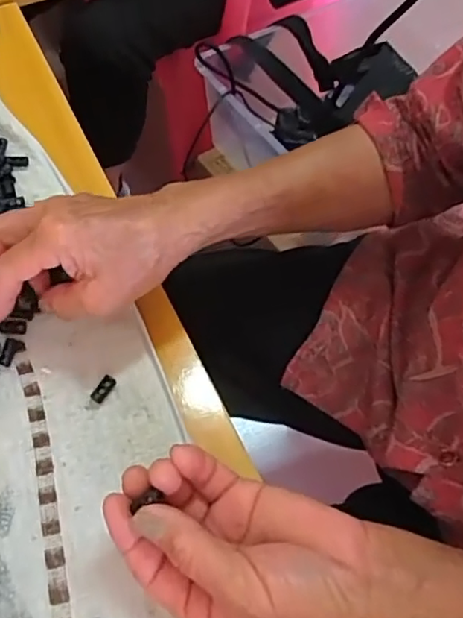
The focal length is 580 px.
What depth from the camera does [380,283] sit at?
19.89 inches

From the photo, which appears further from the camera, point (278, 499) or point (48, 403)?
point (48, 403)

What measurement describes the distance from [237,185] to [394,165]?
0.371 feet

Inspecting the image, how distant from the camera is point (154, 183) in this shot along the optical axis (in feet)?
2.916

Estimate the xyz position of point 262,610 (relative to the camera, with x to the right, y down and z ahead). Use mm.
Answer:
(11, 129, 278)

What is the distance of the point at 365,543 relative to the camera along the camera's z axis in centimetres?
31.0

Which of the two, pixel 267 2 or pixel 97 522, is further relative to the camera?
pixel 267 2

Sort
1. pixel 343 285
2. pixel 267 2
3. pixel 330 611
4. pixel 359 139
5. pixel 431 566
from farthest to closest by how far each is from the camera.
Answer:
pixel 267 2 → pixel 343 285 → pixel 359 139 → pixel 431 566 → pixel 330 611

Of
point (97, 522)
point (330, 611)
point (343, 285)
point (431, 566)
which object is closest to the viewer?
point (330, 611)

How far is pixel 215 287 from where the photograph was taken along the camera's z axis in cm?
48.6

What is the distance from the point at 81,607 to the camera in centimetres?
33.3

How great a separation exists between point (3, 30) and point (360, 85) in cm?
50.9

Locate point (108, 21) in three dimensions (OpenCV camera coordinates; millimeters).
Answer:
(-149, -348, 655)

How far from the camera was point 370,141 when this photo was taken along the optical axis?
1.355 feet

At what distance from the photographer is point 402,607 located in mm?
296

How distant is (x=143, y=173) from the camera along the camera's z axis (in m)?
0.865

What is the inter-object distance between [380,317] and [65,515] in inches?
11.12

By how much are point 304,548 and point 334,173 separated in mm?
231

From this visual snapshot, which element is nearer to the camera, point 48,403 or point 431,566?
point 431,566

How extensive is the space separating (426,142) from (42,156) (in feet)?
0.980

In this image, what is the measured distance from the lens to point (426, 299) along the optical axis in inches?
19.60

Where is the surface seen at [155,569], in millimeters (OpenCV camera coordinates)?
(-41, 130, 311)

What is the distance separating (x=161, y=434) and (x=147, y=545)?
0.274ft
